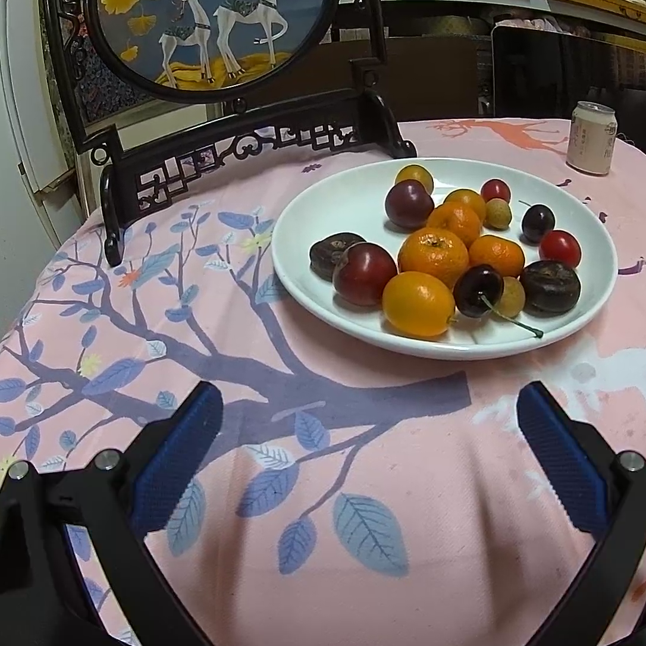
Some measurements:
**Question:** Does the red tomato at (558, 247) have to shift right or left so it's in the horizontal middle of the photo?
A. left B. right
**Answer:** A

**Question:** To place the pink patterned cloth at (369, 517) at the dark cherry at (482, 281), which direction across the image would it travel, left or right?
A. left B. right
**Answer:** B

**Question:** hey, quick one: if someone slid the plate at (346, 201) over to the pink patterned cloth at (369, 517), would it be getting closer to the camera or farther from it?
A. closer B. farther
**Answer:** A

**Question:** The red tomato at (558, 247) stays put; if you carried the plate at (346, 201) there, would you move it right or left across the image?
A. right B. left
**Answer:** A

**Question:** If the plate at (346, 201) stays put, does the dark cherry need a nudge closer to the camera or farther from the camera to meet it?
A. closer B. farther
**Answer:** B

